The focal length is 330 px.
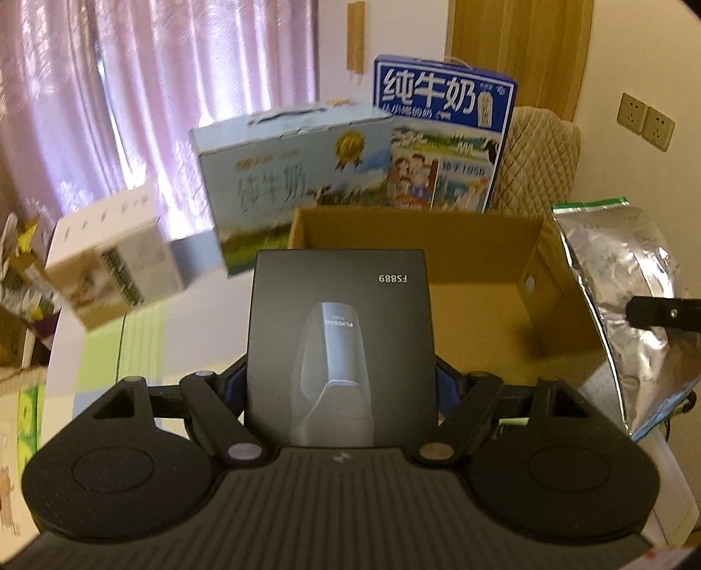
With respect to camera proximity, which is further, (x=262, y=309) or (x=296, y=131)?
(x=296, y=131)

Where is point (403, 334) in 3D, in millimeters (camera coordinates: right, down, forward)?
(25, 22, 130)

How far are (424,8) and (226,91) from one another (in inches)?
35.53

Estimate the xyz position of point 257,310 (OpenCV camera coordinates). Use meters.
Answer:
(-0.035, 0.013, 0.133)

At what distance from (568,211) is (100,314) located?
0.580 meters

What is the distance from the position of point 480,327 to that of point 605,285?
23.4 cm

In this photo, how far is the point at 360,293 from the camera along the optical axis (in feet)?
0.449

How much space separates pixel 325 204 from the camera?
1.554ft

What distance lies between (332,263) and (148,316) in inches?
15.70

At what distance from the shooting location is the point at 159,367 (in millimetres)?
363

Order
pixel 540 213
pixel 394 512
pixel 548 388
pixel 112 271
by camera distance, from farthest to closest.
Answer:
pixel 540 213 > pixel 112 271 > pixel 548 388 > pixel 394 512

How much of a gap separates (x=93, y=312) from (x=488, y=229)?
56.5 cm

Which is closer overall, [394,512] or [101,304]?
[394,512]

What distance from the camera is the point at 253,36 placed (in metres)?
0.960

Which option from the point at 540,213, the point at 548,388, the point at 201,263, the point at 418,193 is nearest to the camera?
the point at 548,388

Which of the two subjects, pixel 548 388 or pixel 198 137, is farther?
pixel 198 137

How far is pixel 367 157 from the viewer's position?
1.488ft

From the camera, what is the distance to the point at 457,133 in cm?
46.9

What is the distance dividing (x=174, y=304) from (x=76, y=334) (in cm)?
18.3

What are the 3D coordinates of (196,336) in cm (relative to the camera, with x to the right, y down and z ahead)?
(-19.4, 7.7, 40.0)

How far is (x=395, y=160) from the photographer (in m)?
0.529

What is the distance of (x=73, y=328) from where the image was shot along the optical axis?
0.386 m

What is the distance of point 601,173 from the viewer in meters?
0.663
